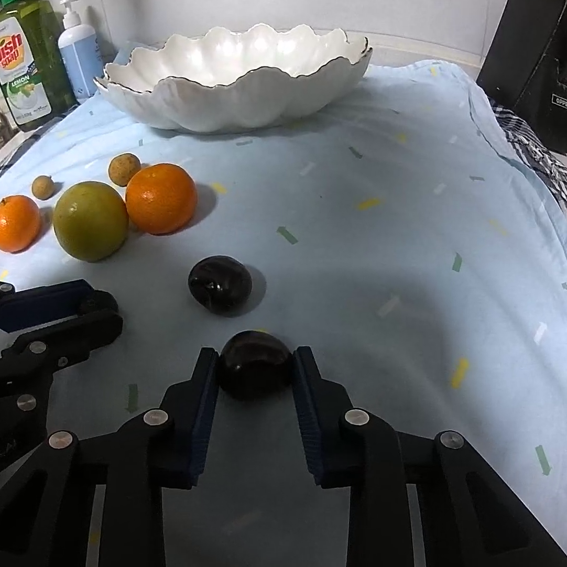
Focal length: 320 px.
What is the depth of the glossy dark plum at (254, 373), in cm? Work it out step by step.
Actual size ~ 2.6 cm
Endpoints: (254, 330), (254, 400)
Apparent size = 400 - 330 = 70 px
Depth = focal length * actual size / apparent size = 320 * 2.6 / 70 = 11.9 cm
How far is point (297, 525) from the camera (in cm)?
8.8
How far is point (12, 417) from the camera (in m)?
0.070
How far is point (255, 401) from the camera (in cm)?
12.2
